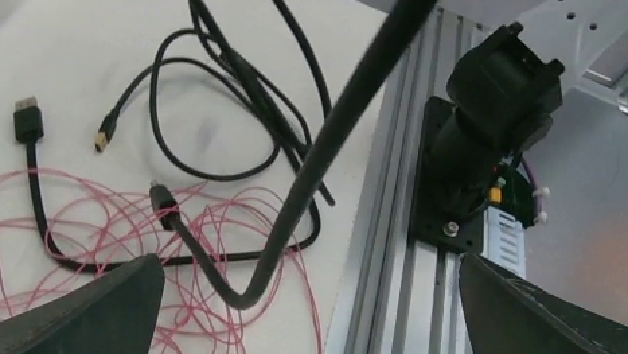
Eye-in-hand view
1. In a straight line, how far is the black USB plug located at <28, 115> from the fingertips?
349 millimetres
